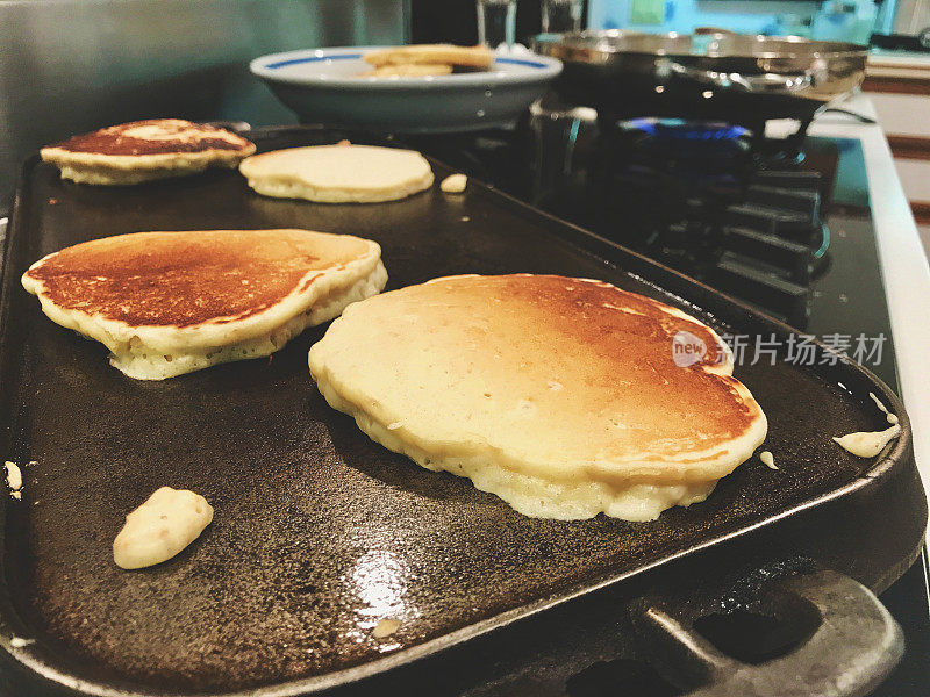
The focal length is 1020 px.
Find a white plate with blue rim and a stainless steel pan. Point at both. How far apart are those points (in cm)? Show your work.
White plate with blue rim: pixel (405, 95), depth ≈ 82.2 cm
Stainless steel pan: pixel (706, 74), depth ≈ 82.7 cm
Difference across the image ≈ 24.4 cm
Depth difference = 82.7 - 82.2 = 0.5 cm
Straight-line distance = sqrt(difference across the image^2 + depth difference^2) = sqrt(24.4^2 + 0.5^2) = 24.4 cm
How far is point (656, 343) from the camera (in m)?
0.54
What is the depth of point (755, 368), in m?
0.55
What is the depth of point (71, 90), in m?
0.83
